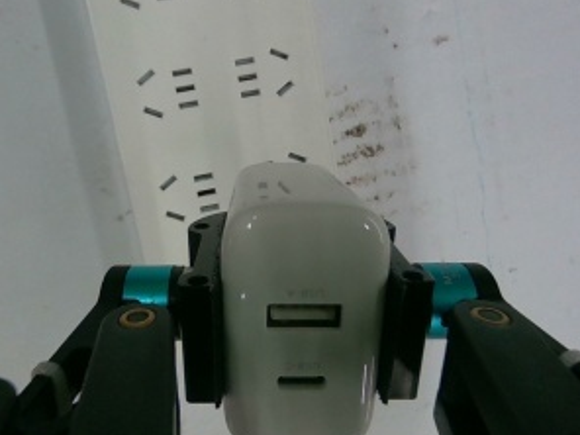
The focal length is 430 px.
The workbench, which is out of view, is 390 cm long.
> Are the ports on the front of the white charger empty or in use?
The ports are empty, with nothing plugged in.
> the surface at x=28, y=173 vs the surface at x=414, y=424, which is further away
Answer in a sentence.
The surface at x=414, y=424 lies farther out.
> Need depth of the surface at x=334, y=128 from the camera. (Unit: centimetres) Answer in a sentence.
I'd say 20.8 cm.
> Please determine whether the surface at x=263, y=89 is closer to the camera than the white charger @ x=302, y=312. True or false?
false
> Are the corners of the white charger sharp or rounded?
The corners of the charger are rounded.
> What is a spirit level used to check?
It is used to check whether a surface is perfectly horizontal or vertical.
> What's the z-distance of the surface at x=259, y=77 from the camera, in centimetres? Tell me briefly.
Roughly 17.1 cm from the viewpoint.
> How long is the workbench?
390 cm
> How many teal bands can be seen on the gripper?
Two teal bands
